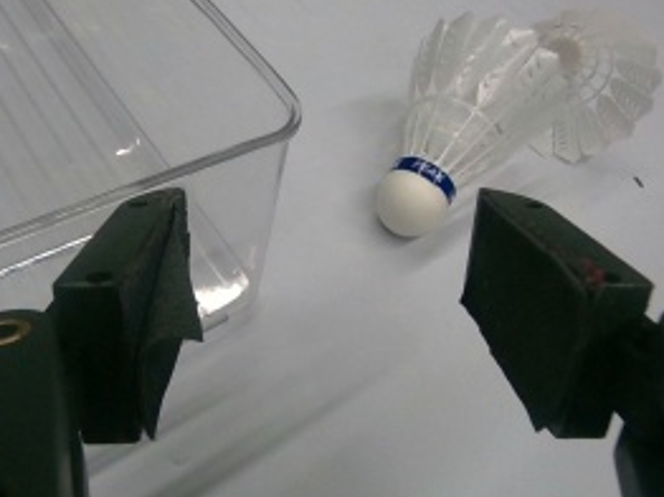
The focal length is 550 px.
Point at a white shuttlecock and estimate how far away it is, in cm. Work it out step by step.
Location: (485, 82)
Edges: (414, 77), (493, 163)
Span in pixels = sqrt((493 - 414)^2 + (163 - 77)^2) = 117 px
True span ≈ 4.4 cm
Depth = focal length * true span / span in pixels = 550 * 4.4 / 117 = 20.7 cm
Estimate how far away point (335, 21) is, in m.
0.283
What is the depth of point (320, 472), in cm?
15.5
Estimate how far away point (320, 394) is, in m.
0.168
